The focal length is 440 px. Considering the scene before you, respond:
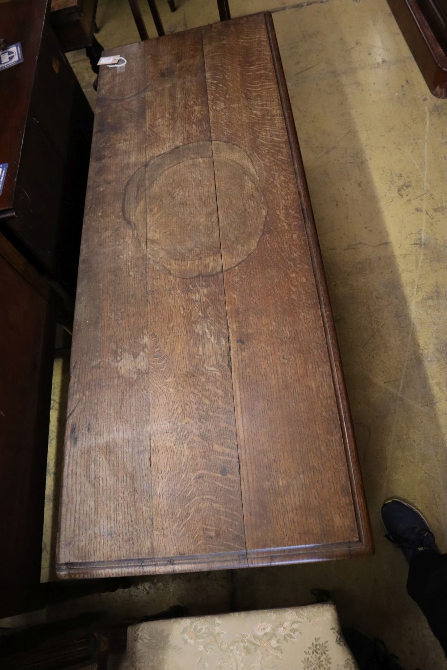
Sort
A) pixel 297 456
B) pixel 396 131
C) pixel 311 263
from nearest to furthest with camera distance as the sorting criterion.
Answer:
pixel 297 456
pixel 311 263
pixel 396 131

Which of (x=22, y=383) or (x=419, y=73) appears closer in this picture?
(x=22, y=383)

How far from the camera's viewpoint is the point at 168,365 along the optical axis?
116 cm

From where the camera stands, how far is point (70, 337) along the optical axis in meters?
2.00

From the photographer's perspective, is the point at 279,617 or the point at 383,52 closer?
the point at 279,617

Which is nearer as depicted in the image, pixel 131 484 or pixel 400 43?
pixel 131 484

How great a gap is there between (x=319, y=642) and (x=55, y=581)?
0.95m

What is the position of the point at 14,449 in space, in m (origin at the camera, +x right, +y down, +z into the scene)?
(-0.61, 0.33, 1.27)

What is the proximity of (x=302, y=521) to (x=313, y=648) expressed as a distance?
1.16 ft

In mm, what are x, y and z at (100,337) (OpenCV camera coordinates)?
(-345, 6, 1227)

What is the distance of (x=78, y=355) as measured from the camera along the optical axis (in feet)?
4.00

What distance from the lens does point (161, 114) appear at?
4.99ft

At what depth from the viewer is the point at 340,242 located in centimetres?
206

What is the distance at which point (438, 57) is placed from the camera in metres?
2.13

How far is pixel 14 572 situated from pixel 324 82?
8.64 feet

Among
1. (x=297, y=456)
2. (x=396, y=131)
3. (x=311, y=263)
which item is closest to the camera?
(x=297, y=456)

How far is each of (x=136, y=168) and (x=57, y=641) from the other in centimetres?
144

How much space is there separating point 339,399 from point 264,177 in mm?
721

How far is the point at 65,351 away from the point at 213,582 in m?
1.16

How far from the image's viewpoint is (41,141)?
156 cm

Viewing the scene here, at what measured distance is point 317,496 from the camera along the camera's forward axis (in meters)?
0.99

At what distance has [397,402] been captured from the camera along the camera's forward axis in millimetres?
1760

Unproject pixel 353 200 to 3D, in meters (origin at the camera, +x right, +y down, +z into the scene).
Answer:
(0.63, -0.66, 2.12)
